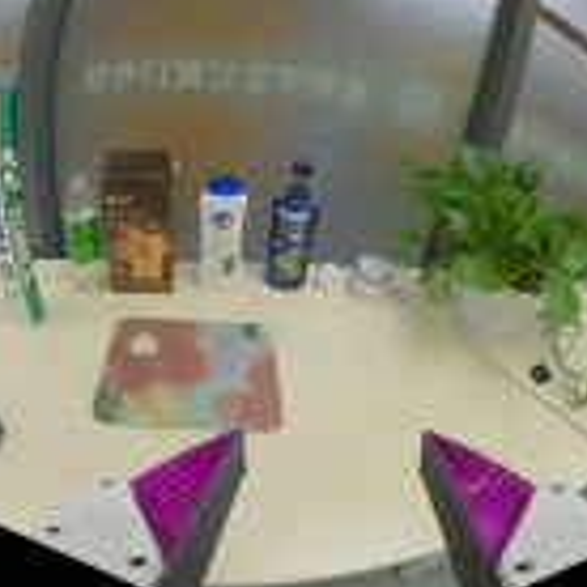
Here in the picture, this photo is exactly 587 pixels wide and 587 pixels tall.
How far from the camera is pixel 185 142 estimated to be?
0.697 m

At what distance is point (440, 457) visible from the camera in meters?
0.125

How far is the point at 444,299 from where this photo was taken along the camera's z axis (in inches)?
29.83

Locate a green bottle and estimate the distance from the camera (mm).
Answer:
[87,227], 547 mm

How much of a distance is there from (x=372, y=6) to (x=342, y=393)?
2.379ft

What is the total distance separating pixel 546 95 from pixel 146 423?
1.102 m

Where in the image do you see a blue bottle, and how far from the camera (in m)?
[291,227], 0.629 m

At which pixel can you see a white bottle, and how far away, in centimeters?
(227, 227), 60.5 centimeters

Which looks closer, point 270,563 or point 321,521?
point 270,563

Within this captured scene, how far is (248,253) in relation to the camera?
0.873 m

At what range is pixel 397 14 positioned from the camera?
1.898ft

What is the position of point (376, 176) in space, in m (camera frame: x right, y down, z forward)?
(0.183, -0.266, 0.799)

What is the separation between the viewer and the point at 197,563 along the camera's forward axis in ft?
0.278

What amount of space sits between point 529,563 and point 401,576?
1.133m

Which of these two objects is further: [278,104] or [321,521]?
[278,104]

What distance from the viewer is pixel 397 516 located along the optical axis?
14.26 inches

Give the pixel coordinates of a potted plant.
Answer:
[508, 240]

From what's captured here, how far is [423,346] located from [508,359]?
184 millimetres

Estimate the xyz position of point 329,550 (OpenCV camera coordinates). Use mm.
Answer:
(31, 272, 323)

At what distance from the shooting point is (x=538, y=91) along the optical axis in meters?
0.684

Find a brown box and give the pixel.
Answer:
(142, 219)

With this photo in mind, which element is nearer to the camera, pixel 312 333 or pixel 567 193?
pixel 312 333

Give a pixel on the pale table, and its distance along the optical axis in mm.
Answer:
[346, 397], 510 mm
